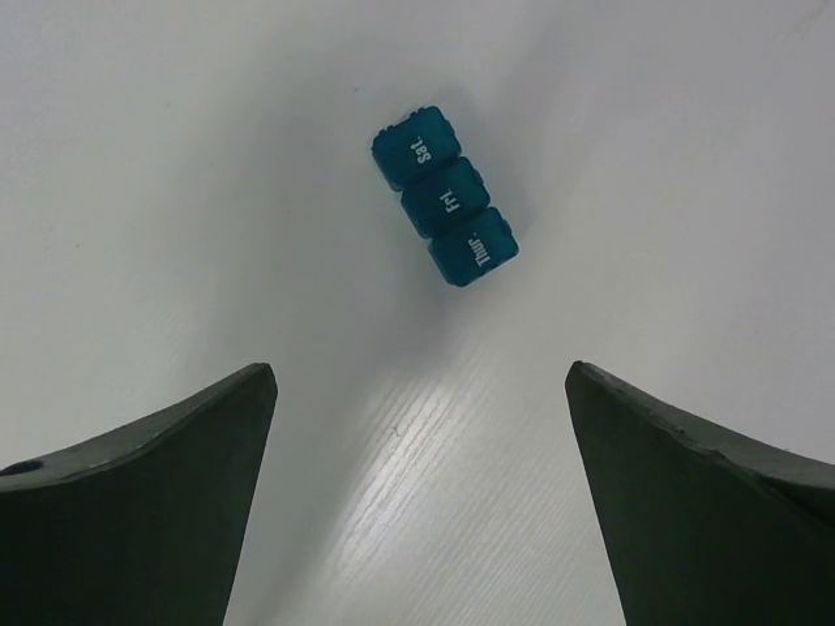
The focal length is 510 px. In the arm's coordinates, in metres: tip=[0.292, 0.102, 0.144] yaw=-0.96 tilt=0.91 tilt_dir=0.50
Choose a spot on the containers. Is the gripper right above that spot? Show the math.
Containers: at (445, 214)
Spot straight below the gripper: (391, 351)
Error right in the image ≈ 0.025 m
Error up in the image ≈ 0.069 m
Image right, in the arm's axes = (cos(yaw), sin(yaw)) = (cos(-0.96), sin(-0.96)) = (0.574, -0.819)
Image up, in the arm's axes = (-sin(yaw), cos(yaw)) = (0.819, 0.574)
Move = error right × image right + error up × image up = 0.025 × (0.574, -0.819) + 0.069 × (0.819, 0.574) = (0.071, 0.019) m
Goal = tip + move = (0.292, 0.102) + (0.071, 0.019) = (0.363, 0.121) m
Distance to move = √(0.071² + 0.019²) = 0.073 m
Lined up (within 0.02 m)? 0.073 ≥ 0.02, so no
